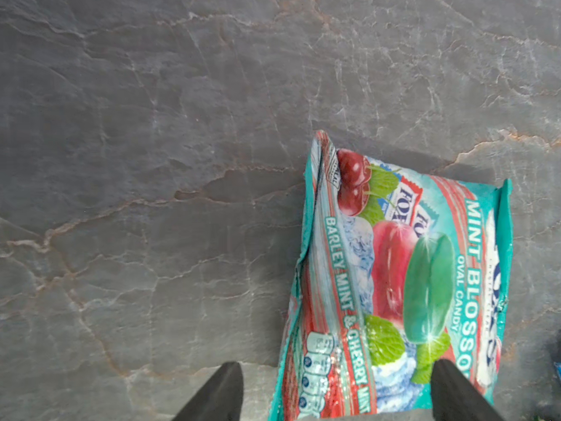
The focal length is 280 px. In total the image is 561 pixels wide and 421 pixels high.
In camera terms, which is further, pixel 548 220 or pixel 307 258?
pixel 548 220

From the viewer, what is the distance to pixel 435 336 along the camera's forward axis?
0.415 ft

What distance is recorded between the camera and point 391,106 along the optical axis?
173mm

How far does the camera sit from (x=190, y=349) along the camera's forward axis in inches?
5.79

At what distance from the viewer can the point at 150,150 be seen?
15.2cm

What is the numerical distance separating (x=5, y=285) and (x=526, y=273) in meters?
0.297

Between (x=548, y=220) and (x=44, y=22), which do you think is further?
(x=548, y=220)

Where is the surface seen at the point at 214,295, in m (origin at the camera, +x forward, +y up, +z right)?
(0.150, -0.040, -0.032)

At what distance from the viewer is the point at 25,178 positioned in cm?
14.5

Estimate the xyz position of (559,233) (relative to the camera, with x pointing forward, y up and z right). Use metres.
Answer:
(0.187, -0.017, 0.219)

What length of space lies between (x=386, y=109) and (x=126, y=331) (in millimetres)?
179

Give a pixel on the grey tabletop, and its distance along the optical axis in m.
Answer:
(142,143), 0.152 m

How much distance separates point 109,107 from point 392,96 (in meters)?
0.154

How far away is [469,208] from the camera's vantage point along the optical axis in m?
0.141

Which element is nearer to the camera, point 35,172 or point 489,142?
point 35,172

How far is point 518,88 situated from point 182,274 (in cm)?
26.1

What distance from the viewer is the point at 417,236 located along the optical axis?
0.129 meters

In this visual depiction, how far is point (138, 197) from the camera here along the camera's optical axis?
0.150m
